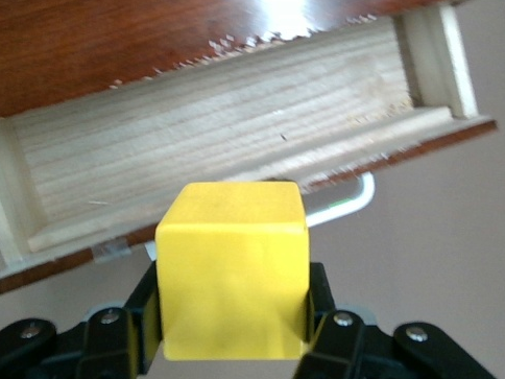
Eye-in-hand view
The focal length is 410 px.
The yellow block located at (233, 265) measures 2.0 inches across.
The range from the camera to the yellow block located at (233, 265) is 5.2 inches.
The drawer located at (213, 136) is at a depth of 12.1 inches.
The 3D distance between the yellow block located at (233, 265) and the drawer located at (213, 136) comes to 7.2 inches.
